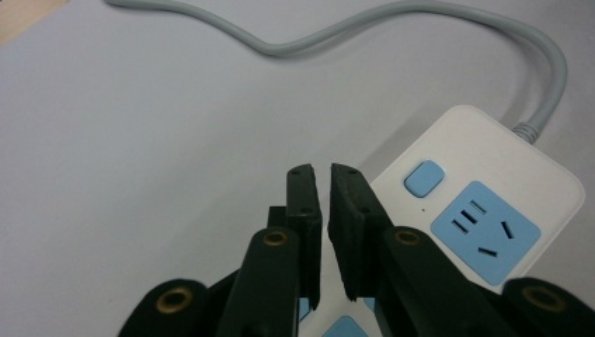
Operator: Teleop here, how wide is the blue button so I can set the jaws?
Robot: 12 mm
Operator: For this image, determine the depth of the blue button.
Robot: 142 mm
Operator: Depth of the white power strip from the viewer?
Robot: 135 mm
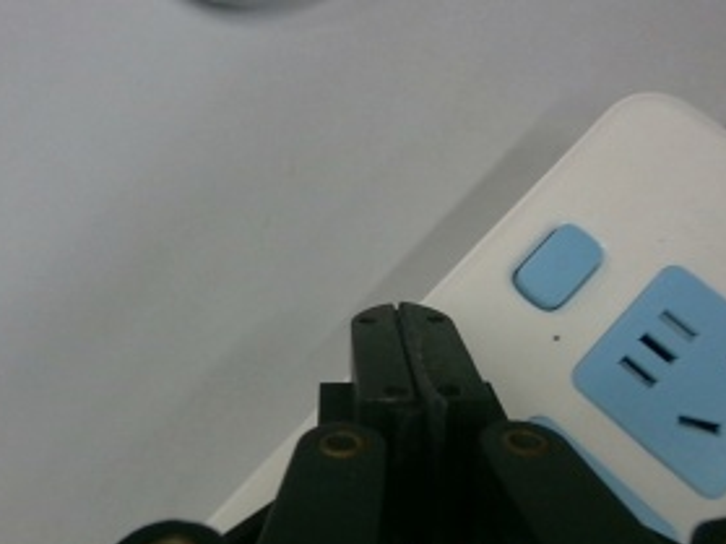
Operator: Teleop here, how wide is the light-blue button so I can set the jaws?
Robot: 12 mm
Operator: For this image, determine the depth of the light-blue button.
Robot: 117 mm
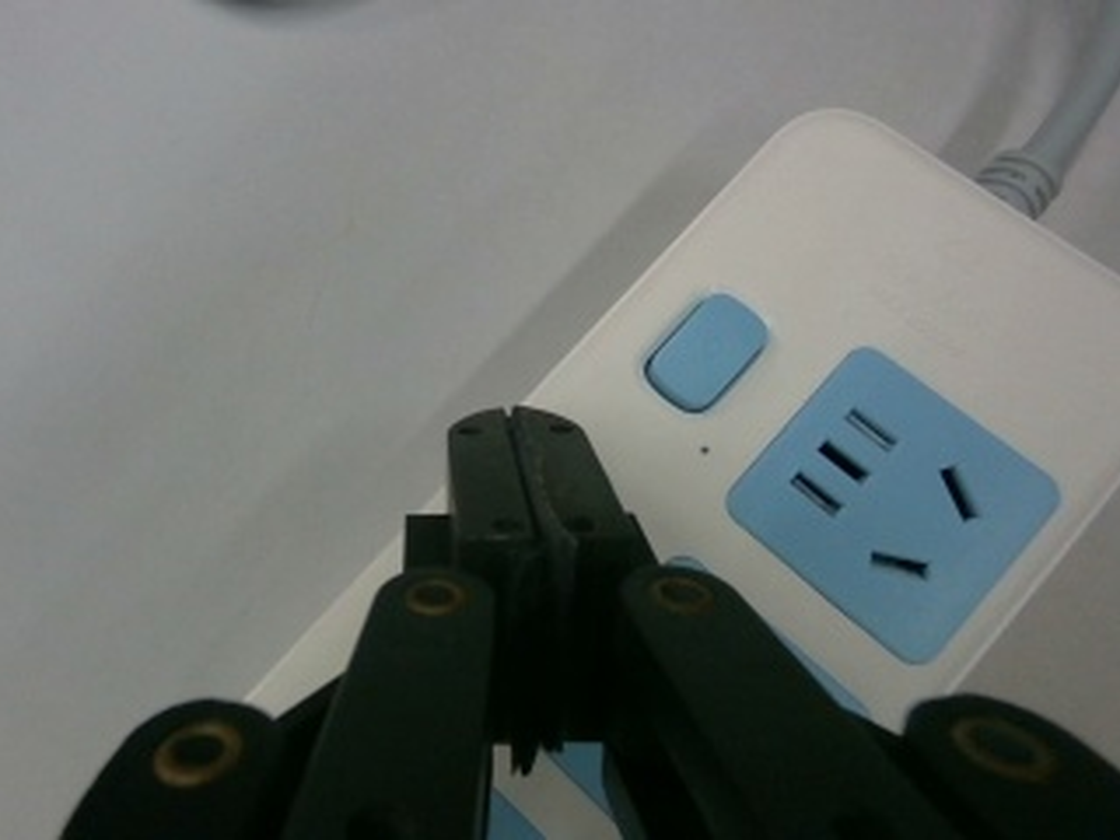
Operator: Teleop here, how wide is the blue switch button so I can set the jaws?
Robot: 12 mm
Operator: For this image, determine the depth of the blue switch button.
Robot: 116 mm
